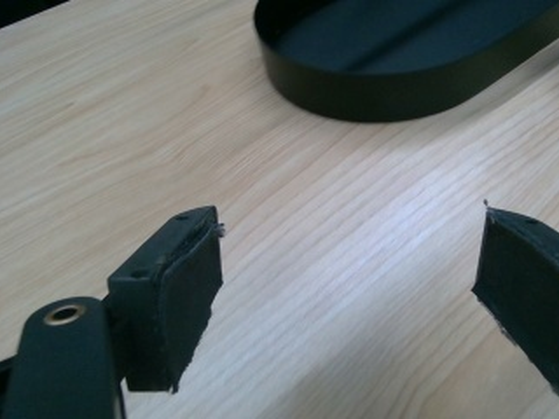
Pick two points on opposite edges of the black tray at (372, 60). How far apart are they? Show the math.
Actual span ≈ 14.7 cm
Edge pixels: (264, 61), (524, 61)
Apparent span = 524 - 264 = 260 px
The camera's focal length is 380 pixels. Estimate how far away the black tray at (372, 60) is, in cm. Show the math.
Distance from the camera = focal length · actual span / apparent span = 380 · 14.7 / 260 = 21.5 cm
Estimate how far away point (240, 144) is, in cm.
20.9
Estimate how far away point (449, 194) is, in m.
0.17
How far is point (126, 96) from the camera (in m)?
0.25
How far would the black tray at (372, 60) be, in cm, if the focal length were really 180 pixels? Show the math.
Distance from the camera = focal length · actual span / apparent span = 180 · 14.7 / 260 = 10.2 cm
